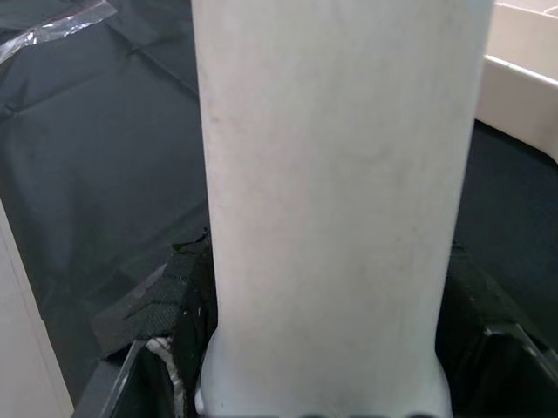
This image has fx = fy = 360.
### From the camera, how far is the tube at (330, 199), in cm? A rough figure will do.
5 centimetres, roughly.

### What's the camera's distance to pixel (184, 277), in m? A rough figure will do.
The depth is 0.07 metres.

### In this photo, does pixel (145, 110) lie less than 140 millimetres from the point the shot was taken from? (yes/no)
no

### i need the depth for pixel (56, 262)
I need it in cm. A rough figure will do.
Around 20 centimetres.

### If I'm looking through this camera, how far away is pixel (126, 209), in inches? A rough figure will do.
It's about 9 inches away.

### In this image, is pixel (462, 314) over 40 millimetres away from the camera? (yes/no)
yes

